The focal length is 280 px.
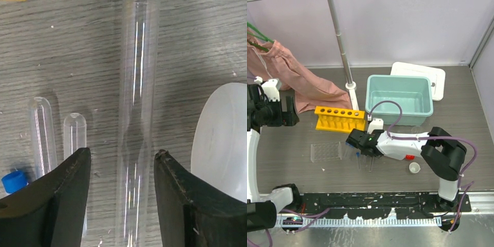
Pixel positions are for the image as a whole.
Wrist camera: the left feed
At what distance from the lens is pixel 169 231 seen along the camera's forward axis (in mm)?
97

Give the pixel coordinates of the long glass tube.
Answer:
[136, 80]

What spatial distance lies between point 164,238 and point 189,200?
0.039m

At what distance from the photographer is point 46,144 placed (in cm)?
16.2

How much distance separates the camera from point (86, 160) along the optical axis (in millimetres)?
130

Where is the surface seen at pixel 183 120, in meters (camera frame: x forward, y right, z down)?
(0.156, 0.034, -0.002)

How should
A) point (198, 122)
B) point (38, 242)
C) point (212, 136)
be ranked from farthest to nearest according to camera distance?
point (198, 122)
point (212, 136)
point (38, 242)

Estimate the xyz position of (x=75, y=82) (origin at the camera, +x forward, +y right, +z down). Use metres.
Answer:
(0.152, -0.026, -0.022)

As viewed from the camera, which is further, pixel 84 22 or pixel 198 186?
pixel 84 22

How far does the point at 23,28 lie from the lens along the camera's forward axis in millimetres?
145

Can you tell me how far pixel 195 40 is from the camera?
14.4 cm

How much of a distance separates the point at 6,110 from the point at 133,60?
77 millimetres

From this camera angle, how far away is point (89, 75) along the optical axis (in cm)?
15.1

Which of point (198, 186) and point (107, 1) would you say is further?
point (107, 1)

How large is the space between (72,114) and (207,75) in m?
0.077

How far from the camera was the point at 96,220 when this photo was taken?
176mm

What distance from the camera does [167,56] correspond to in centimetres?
14.7

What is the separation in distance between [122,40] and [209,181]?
8.2cm
